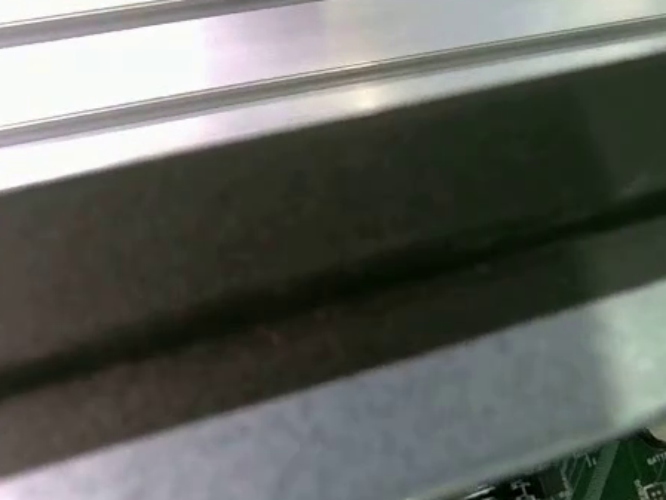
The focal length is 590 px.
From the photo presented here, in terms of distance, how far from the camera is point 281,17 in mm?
234

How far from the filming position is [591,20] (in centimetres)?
25.7

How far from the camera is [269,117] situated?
0.728ft

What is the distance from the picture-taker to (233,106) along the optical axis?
0.721ft

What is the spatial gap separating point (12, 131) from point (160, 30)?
0.215ft

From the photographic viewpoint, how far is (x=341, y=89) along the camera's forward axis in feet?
0.752

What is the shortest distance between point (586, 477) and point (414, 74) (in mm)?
157

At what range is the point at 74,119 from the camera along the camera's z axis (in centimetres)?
20.7

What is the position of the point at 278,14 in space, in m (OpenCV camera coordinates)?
(-0.021, -0.091, 0.234)

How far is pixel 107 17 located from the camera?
0.220 metres

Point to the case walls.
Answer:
[284,301]

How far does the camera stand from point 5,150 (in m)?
0.199

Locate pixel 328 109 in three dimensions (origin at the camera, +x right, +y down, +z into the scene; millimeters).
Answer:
(-2, -53, 226)

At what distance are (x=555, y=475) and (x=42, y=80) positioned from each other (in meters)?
0.211
